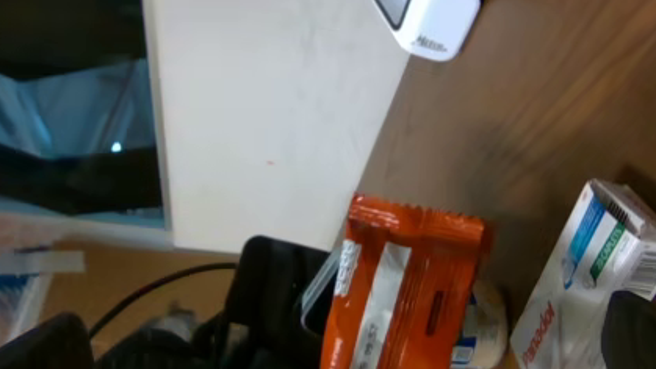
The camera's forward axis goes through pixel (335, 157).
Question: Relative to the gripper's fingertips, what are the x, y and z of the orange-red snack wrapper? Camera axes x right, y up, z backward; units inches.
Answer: (1.1, 0.1, -3.1)

